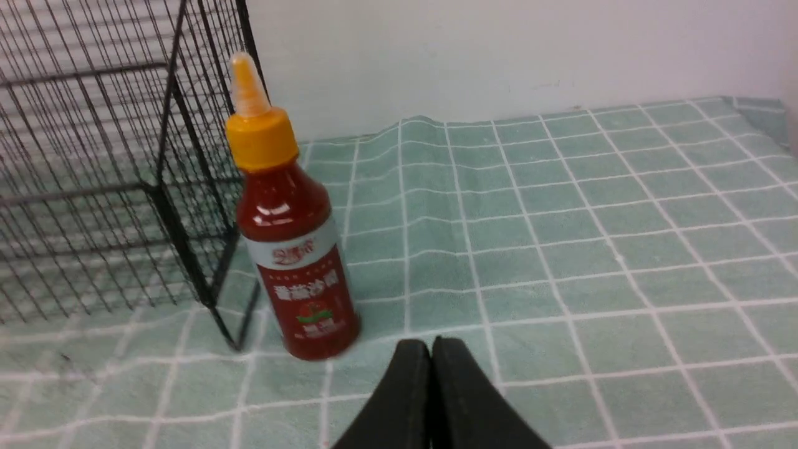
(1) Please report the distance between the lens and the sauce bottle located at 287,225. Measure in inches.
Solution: Approximately 11.4 in.
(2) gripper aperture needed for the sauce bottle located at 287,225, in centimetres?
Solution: My estimate is 4.8 cm.
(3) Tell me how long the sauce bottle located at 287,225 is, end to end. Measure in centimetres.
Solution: close to 17.0 cm
